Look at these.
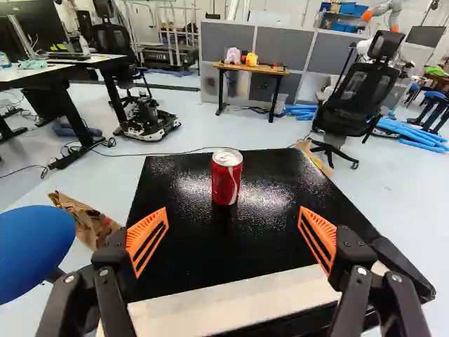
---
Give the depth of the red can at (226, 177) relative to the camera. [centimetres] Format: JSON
{"answer_cm": 29.6}
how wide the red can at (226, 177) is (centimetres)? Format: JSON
{"answer_cm": 5.6}
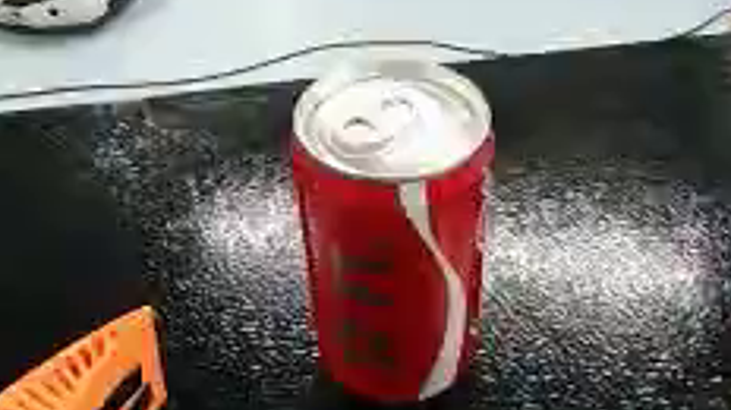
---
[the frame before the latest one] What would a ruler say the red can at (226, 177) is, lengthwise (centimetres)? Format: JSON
{"answer_cm": 11.7}
